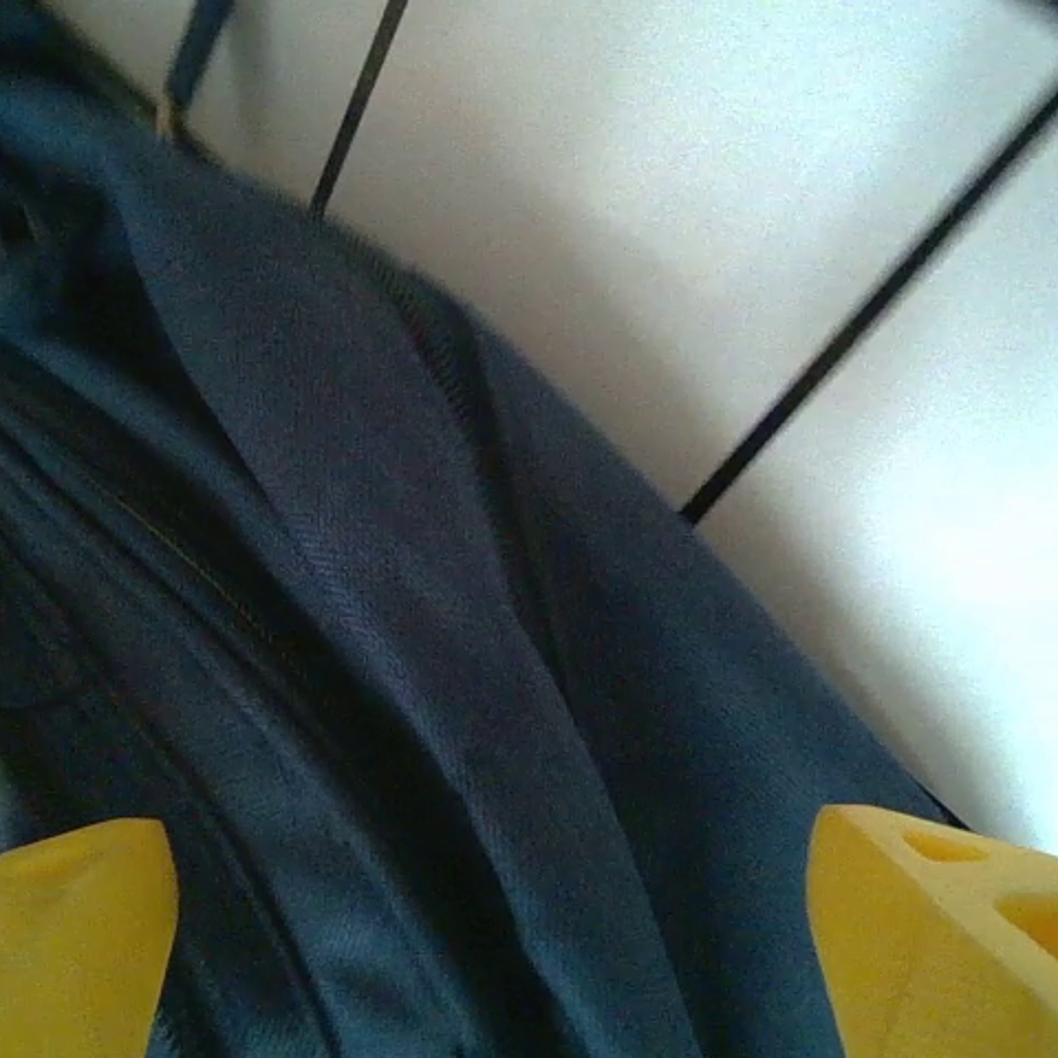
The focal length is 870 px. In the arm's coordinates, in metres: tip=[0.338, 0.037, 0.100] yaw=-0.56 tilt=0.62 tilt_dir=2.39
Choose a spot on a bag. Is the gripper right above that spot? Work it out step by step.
Bag: at (276, 574)
Spot straight below the gripper: (704, 631)
Offset right in the image: about -0.059 m
Offset up in the image: about 0.011 m
Image right, in the arm's axes = (cos(yaw), sin(yaw)) = (cos(-0.56), sin(-0.56)) = (0.847, -0.531)
Image up, in the arm's axes = (-sin(yaw), cos(yaw)) = (0.531, 0.847)
Move = offset right * image right + offset up * image up = -0.059 * (0.847, -0.531) + 0.011 * (0.531, 0.847) = (-0.044, 0.041) m
Goal = tip + move = (0.338, 0.037) + (-0.044, 0.041) = (0.294, 0.078) m
Length of the move = sqrt((-0.044)^2 + 0.041^2) = 0.060 m
Lined up (within 0.02 m)? 0.060 >= 0.02, so no
